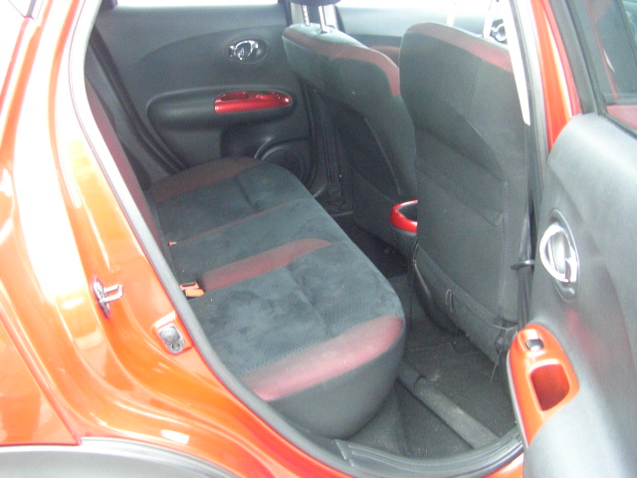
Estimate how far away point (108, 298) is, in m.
0.972
